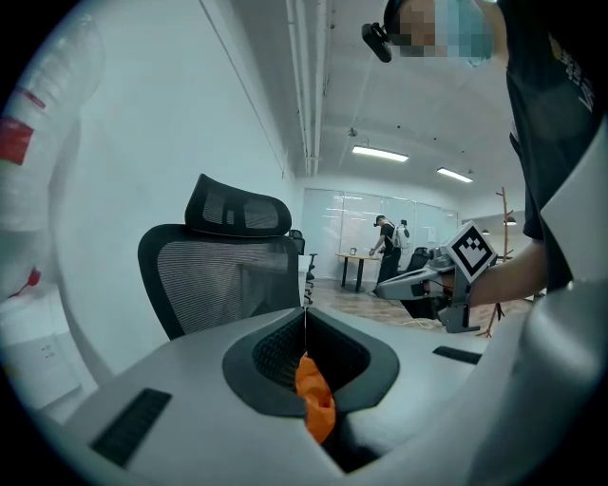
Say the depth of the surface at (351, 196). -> 147.9 in
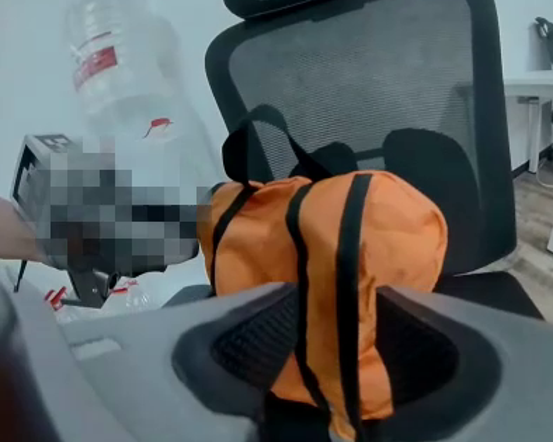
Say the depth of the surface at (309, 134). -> 13.5 in
